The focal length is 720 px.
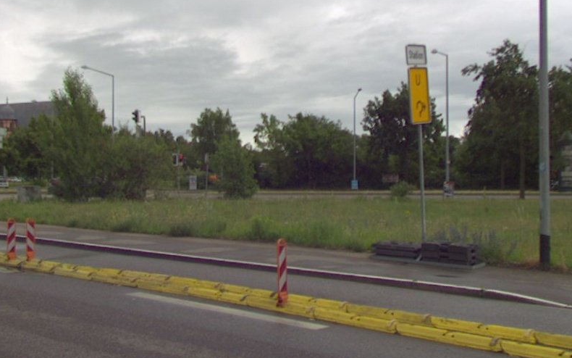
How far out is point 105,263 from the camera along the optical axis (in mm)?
12699

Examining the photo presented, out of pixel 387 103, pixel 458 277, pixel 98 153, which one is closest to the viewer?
pixel 458 277

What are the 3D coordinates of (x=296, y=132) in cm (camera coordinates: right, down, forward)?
(89, -456, 7277)

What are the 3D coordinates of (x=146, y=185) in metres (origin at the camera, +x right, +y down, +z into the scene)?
(-6.83, 0.29, 34.74)

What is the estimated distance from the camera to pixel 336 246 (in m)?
14.1

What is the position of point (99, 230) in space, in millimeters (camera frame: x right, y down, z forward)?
(-4916, 1312, 18669)

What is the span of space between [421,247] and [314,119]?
221 ft

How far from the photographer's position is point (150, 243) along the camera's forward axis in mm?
15394

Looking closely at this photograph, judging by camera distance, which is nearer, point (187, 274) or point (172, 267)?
point (187, 274)

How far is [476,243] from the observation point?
12286 millimetres

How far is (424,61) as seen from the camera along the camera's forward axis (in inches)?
480

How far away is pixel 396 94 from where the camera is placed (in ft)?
245

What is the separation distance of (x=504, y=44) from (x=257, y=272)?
43.2m

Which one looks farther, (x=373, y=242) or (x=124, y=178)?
(x=124, y=178)

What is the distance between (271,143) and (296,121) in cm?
629

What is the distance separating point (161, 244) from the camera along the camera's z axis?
1509 centimetres

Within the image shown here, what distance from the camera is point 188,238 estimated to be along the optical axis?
1638 cm

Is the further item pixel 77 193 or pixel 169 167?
pixel 169 167

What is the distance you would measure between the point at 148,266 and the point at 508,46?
4336 cm

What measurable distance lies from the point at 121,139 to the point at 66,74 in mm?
4157

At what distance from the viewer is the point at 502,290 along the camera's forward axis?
9648 millimetres

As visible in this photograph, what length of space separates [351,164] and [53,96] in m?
50.0

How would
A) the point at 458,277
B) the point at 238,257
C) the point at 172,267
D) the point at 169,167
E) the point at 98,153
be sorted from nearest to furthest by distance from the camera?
the point at 458,277
the point at 172,267
the point at 238,257
the point at 98,153
the point at 169,167
